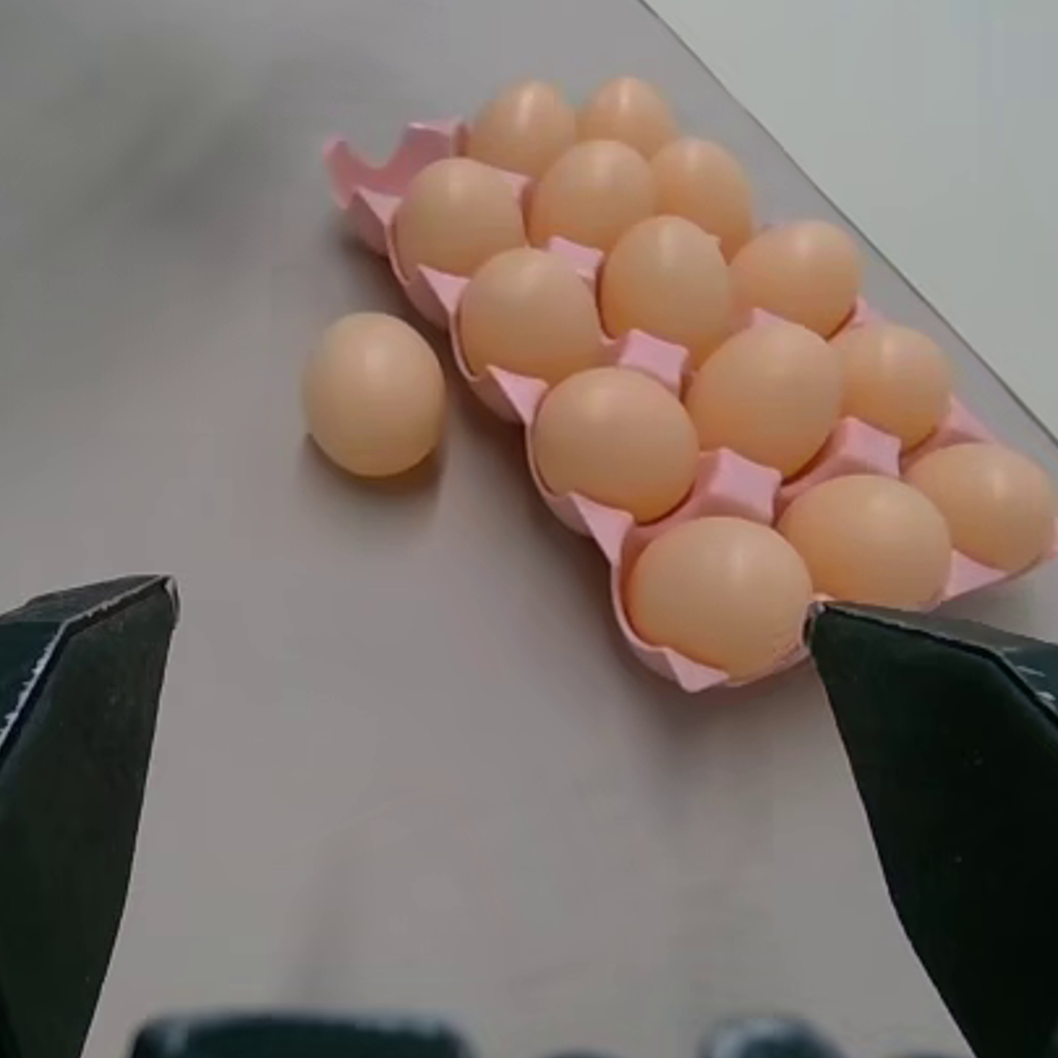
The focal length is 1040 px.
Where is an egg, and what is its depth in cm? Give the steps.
Pixel: (615, 442)
Edges: (535, 412), (696, 466)
Apparent span = sqrt((696 - 535)**2 + (466 - 412)**2) = 170 px
Real span ~ 4.2 cm
Distance = focal length * real span / apparent span = 1040 * 4.2 / 170 = 25.7 cm
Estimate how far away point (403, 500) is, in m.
0.275
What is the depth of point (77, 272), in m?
0.316
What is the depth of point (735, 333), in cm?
30.3
